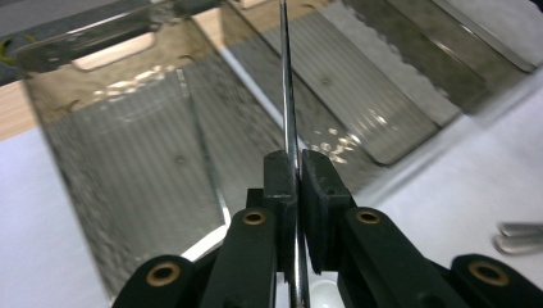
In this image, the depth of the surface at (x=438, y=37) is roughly 31.9 cm.
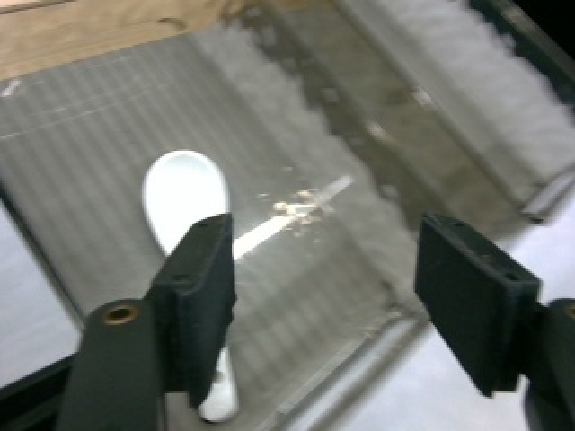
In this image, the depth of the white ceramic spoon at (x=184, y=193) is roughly 21.0 cm.
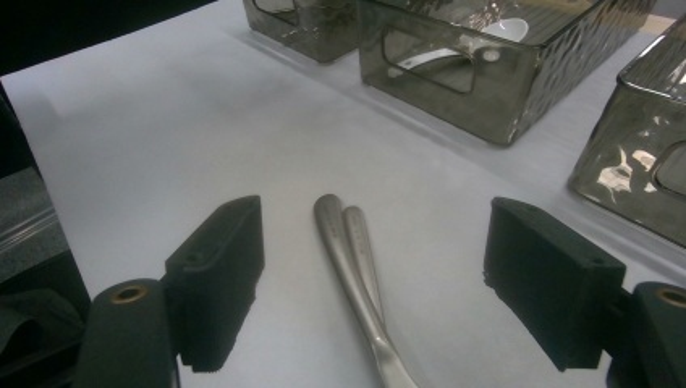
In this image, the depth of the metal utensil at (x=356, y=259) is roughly 20.2 cm.
